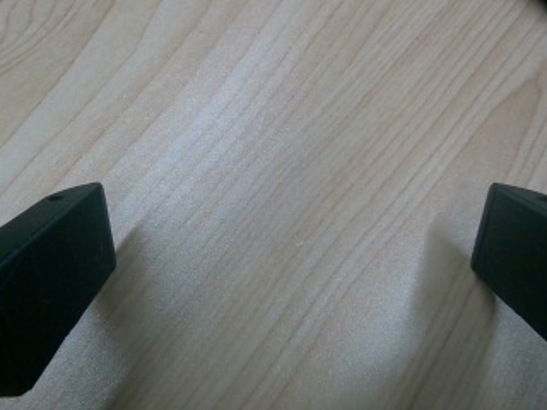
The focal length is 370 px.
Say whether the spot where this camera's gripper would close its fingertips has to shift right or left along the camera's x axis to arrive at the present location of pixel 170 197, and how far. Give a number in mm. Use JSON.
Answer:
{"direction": "left", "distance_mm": 37}

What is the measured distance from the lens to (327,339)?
8.7 centimetres

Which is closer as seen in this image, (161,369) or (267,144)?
(161,369)

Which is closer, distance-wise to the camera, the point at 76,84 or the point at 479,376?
the point at 479,376

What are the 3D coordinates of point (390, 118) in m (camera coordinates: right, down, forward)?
(0.035, -0.026, 0.111)

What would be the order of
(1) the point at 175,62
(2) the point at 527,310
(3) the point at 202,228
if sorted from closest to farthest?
(2) the point at 527,310 < (3) the point at 202,228 < (1) the point at 175,62

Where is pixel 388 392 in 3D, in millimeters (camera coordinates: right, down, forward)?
(26, 42, 83)

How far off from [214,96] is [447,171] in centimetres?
7.2

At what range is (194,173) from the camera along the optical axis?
103 millimetres

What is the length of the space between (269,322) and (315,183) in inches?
1.53

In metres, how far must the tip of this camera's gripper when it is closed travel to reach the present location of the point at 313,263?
0.021

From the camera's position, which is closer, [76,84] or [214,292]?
[214,292]

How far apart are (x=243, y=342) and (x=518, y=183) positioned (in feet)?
0.286

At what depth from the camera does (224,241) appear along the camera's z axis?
95 millimetres

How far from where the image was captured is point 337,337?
0.087 meters

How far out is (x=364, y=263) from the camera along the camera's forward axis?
94mm

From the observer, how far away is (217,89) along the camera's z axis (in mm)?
115

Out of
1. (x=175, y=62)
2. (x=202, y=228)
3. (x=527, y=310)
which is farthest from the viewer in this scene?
(x=175, y=62)

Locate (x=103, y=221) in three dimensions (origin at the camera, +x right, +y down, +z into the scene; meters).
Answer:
(-0.037, 0.003, 0.079)

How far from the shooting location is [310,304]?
0.090 metres

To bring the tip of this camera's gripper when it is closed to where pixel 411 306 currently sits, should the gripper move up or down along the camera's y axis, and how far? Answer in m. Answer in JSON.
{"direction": "down", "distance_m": 0.018}

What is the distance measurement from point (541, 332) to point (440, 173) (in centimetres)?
4.8

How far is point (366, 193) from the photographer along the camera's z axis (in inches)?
4.00

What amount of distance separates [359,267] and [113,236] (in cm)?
6.4

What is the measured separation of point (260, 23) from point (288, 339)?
0.335ft

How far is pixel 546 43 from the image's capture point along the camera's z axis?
12.6cm

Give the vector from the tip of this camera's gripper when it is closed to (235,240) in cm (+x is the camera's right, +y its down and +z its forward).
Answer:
(-1.9, 0.3, -1.7)
